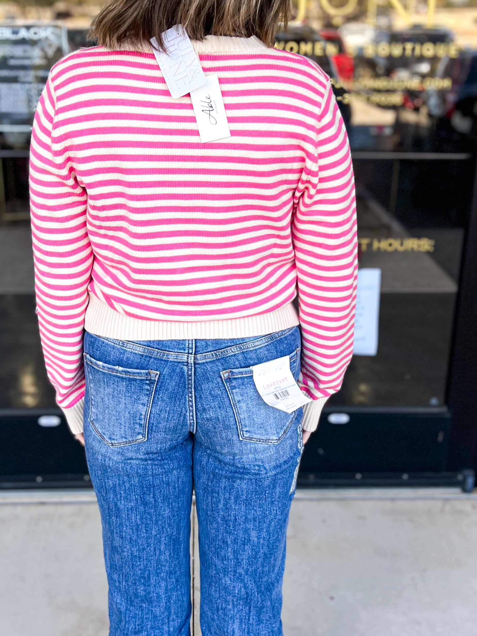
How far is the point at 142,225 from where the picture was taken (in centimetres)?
118

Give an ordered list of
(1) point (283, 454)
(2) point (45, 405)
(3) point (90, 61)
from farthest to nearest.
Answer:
1. (2) point (45, 405)
2. (1) point (283, 454)
3. (3) point (90, 61)

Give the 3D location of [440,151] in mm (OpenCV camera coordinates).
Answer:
(663, -549, 2440)

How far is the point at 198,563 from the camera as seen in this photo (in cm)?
204

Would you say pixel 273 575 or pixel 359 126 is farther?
pixel 359 126

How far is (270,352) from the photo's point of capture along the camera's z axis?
131cm

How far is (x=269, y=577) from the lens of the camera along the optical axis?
141 cm

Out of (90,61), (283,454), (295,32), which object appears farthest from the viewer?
(295,32)

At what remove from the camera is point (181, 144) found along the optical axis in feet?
3.64

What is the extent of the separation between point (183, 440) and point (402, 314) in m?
1.63

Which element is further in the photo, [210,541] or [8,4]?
[8,4]

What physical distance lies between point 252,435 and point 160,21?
2.26ft

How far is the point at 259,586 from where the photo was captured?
140cm

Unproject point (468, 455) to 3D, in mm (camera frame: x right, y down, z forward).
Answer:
(826, 491, 2711)

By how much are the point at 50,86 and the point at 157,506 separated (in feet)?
2.43

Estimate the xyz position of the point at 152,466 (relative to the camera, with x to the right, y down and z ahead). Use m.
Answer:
(-0.15, 0.26, 1.30)

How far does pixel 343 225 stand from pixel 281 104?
27cm

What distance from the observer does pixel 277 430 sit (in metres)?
1.31

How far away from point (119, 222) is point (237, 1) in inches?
15.3

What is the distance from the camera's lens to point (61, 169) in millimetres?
1201

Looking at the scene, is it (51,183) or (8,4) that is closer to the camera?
(51,183)

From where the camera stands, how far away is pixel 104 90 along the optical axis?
1107 millimetres

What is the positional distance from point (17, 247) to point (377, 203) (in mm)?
1593
